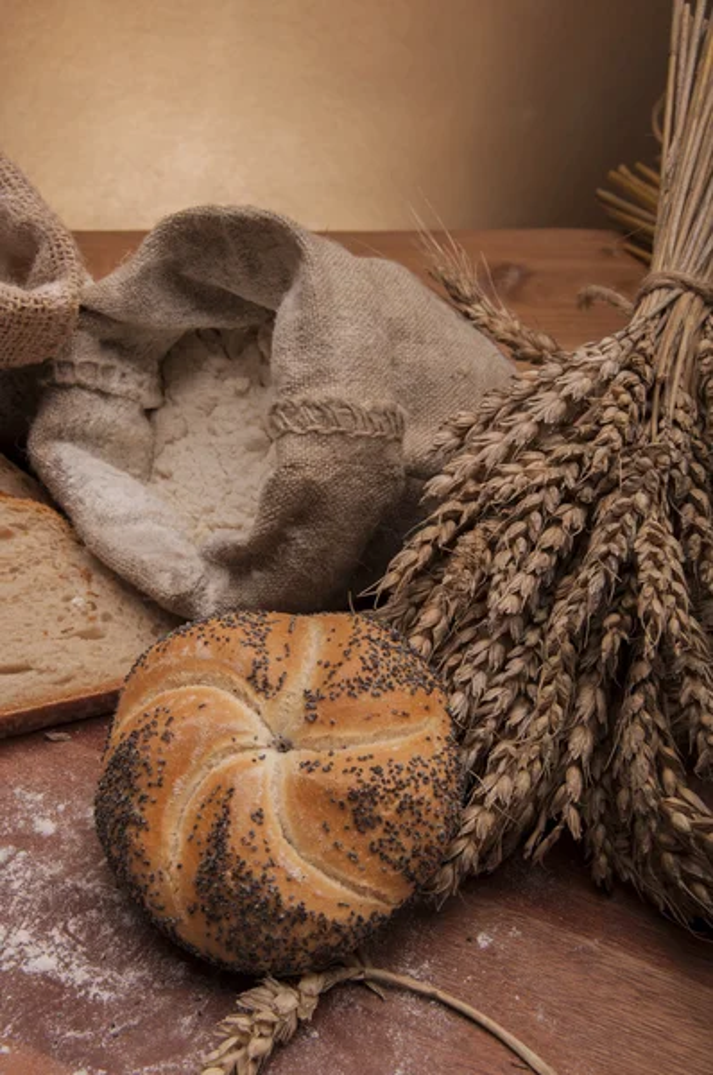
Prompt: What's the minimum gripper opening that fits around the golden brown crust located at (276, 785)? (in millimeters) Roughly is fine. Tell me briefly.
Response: Just about 100mm.

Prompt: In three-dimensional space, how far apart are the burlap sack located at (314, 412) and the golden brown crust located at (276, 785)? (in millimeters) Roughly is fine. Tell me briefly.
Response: The distance is about 128mm.

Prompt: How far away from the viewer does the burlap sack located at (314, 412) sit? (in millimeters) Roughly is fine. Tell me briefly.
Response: The depth is 516mm.

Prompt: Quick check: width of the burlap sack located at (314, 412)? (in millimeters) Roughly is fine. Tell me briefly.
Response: I'd say 138mm.

